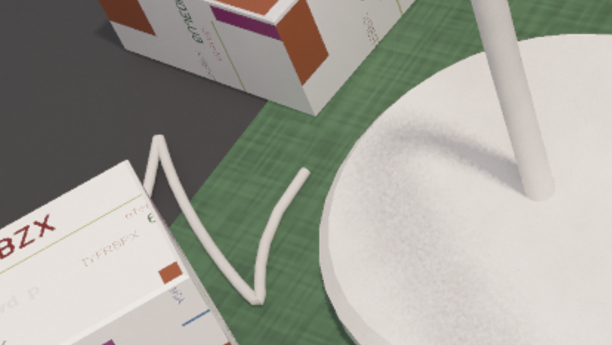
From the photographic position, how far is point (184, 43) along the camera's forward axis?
0.575 metres

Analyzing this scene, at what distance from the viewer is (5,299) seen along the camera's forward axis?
0.297 m

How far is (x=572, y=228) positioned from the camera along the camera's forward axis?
1.488 feet

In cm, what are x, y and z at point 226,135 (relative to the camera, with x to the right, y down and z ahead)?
(-3.1, -1.4, 56.2)

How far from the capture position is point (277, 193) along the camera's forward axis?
1.742 ft

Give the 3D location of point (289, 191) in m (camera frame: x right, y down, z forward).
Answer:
(-0.006, 0.007, 0.524)

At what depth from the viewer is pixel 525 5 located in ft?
1.827

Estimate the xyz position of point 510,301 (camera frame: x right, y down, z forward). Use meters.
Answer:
(0.063, 0.040, 0.442)

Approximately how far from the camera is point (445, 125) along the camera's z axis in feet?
1.645

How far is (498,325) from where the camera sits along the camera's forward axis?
1.436ft

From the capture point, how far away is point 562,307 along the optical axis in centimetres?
43.5

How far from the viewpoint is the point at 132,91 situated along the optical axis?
0.598 m
